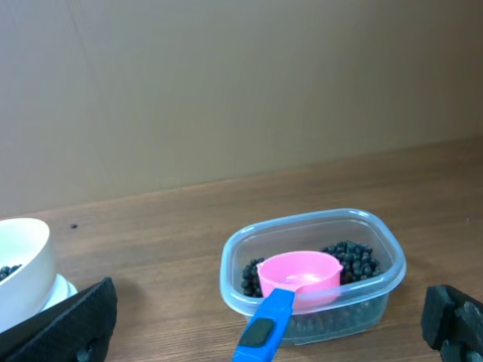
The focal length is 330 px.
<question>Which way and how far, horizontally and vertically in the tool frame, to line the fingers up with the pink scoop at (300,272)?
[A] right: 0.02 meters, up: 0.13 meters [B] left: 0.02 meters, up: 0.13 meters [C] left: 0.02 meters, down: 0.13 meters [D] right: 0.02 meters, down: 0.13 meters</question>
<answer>D</answer>
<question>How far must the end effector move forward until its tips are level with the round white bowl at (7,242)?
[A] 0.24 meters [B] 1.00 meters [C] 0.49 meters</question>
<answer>A</answer>
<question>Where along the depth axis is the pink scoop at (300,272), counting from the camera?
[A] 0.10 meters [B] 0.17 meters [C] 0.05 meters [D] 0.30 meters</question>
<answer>D</answer>
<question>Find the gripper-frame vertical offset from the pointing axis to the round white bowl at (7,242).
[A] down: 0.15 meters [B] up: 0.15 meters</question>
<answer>A</answer>
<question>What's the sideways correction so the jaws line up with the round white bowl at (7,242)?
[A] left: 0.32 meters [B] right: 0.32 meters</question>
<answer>A</answer>
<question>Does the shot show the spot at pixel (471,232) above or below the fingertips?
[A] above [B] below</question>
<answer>A</answer>
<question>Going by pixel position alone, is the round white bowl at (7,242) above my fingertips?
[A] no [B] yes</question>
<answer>B</answer>
